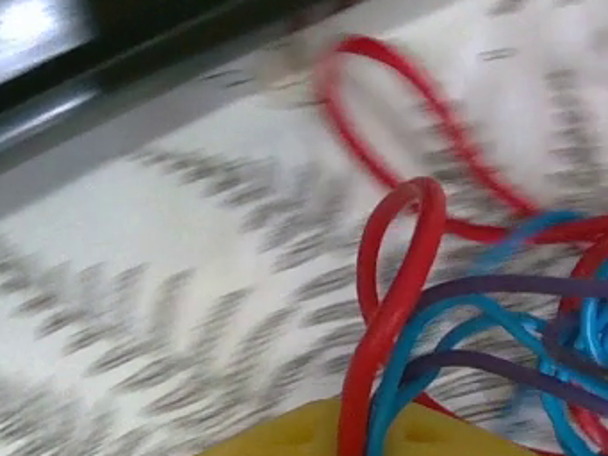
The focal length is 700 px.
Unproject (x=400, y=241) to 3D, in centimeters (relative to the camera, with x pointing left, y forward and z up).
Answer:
(-1.5, 10.9, -0.2)

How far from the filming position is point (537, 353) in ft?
0.32

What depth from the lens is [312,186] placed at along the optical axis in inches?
4.33

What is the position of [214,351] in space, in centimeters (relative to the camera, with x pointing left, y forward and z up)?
(1.4, 11.3, -1.9)

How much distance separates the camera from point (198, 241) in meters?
0.11

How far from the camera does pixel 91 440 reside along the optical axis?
4.54 inches

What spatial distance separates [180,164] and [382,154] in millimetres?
32

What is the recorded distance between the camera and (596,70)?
10.4 centimetres

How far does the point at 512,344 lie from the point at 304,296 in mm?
33

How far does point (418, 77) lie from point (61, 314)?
69 mm

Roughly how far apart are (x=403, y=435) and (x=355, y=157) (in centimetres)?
4.4

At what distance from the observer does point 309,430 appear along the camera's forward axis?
8.5cm

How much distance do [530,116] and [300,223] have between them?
1.57 inches

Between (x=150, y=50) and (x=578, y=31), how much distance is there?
66 millimetres

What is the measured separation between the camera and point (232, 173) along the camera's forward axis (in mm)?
111

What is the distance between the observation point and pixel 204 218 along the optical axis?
0.368 ft

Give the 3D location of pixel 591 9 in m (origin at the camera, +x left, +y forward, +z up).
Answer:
(-0.045, 0.104, 0.034)

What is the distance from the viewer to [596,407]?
3.54 inches
